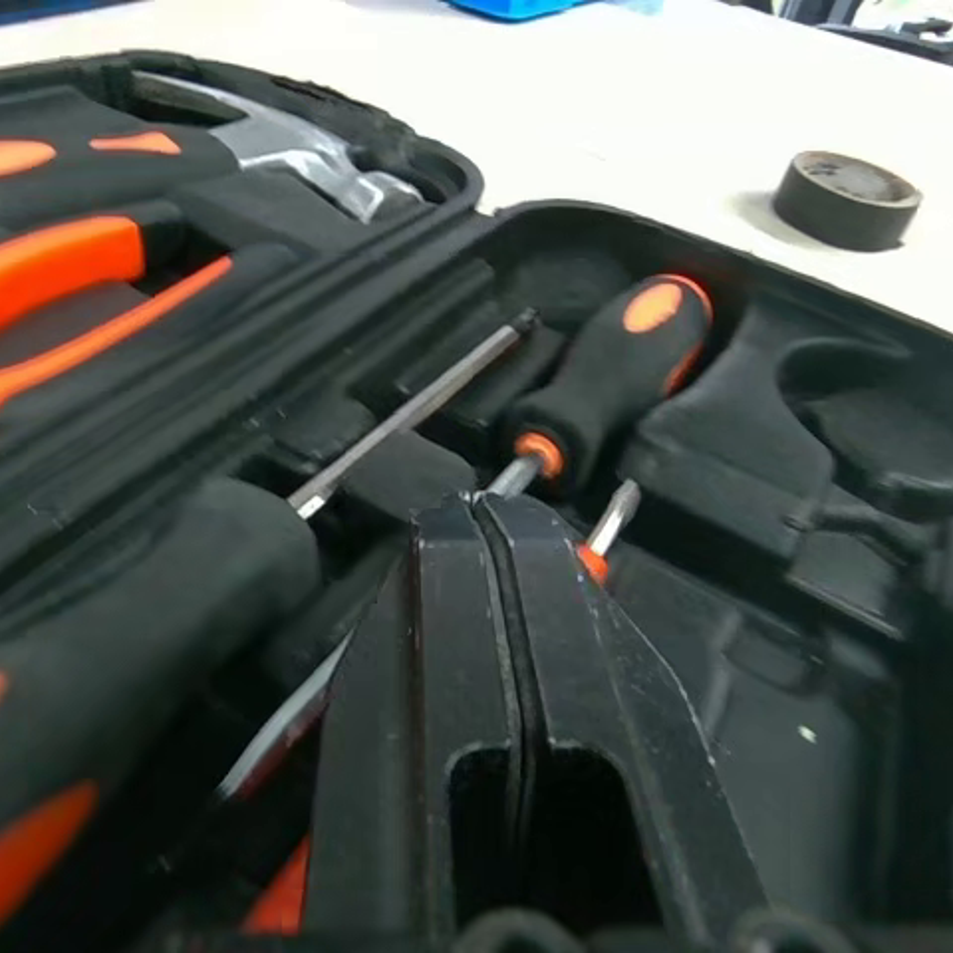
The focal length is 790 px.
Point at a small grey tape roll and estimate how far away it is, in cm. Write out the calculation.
Pixel: (846, 193)
Edges: (785, 175), (906, 229)
Size in the image = sqrt((906 - 785)**2 + (229 - 175)**2) = 133 px
Actual size ~ 4.8 cm
Depth = focal length * actual size / size in the image = 790 * 4.8 / 133 = 28.5 cm
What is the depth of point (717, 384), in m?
0.164
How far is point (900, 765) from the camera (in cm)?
12.1
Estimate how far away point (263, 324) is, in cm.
14.8
